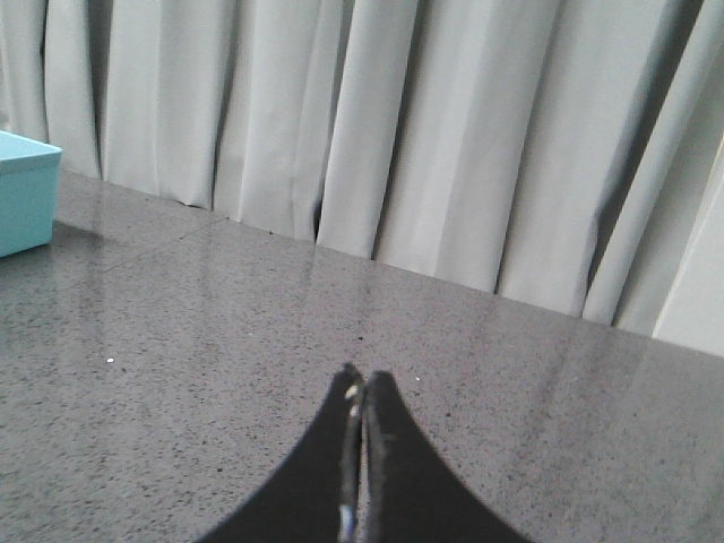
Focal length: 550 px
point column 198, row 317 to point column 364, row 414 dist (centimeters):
45
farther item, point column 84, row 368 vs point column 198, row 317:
point column 198, row 317
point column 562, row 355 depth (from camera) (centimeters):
58
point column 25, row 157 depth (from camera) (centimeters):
53
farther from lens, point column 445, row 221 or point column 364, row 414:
point column 445, row 221
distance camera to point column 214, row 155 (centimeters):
77
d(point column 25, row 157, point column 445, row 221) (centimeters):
45
